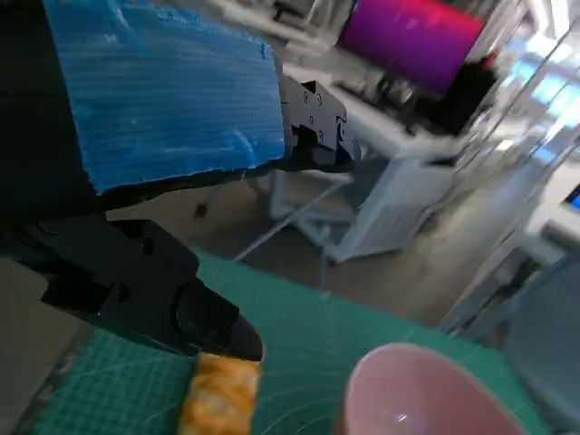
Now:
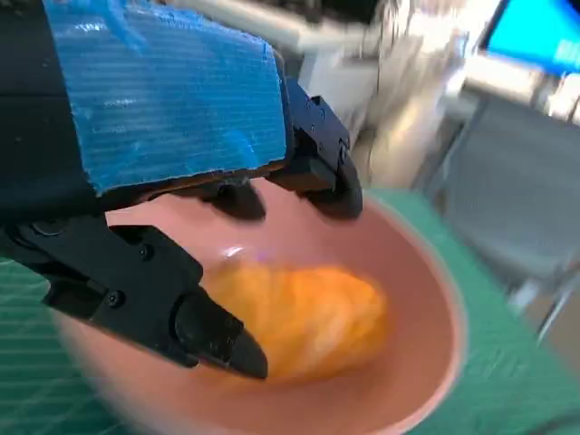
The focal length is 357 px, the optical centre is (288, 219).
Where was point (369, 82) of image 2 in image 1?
[443, 182]
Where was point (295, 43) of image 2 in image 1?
[393, 155]
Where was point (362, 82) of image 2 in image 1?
[436, 181]
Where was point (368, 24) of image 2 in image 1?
[456, 134]
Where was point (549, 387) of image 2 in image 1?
out of view
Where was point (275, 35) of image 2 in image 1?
[377, 140]
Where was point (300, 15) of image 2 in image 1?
[398, 121]
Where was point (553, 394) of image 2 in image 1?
out of view
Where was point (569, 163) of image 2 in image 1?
out of view
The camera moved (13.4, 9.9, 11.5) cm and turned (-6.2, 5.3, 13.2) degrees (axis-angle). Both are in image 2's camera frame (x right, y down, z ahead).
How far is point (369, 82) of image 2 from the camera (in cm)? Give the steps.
Same point in image 1: (443, 182)
Lens distortion: small
With the camera's turn undone = (443, 182) rotated by (6.2, -5.3, -13.2) degrees = (392, 114)
Disparity in y = 114 - 82 = 32 px
Pixels from centre = 114 - 219 = -105 px
Depth = (focal length · move down - pixels from centre · move ahead) / disparity = (357 · 9.9 - (-105) · 11.5) / 32 = (3534.3 - (-1207.5)) / 32 = 4741.8 / 32 = 148.2 cm
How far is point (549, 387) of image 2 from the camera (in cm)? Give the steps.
Same point in image 1: out of view, so can't triangulate
Estimated depth ≈ 27.9 cm
